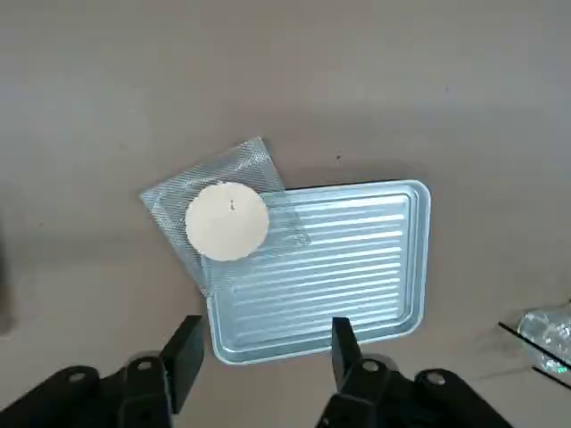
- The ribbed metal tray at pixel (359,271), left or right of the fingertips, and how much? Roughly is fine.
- Right: 9 cm.
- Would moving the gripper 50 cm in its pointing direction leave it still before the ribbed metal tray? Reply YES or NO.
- NO.
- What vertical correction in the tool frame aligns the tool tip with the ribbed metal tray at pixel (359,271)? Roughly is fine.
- Down: 4 cm.
